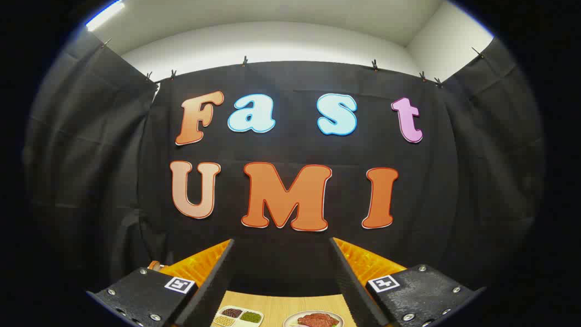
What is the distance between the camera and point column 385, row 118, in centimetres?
The camera sees point column 385, row 118 at a depth of 79.0 cm.
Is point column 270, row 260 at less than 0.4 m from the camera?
No.
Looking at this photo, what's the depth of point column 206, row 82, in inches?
Along the camera's viewing axis, point column 206, row 82 is 36.0 in out.
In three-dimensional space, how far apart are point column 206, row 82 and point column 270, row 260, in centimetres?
A straight line from point column 206, row 82 to point column 270, row 260 would be 116.9 cm long.
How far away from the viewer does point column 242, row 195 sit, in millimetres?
From the viewpoint of this photo, point column 242, row 195 is 768 mm away.
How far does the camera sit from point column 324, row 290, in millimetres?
In camera coordinates, point column 324, row 290 has a depth of 651 mm.
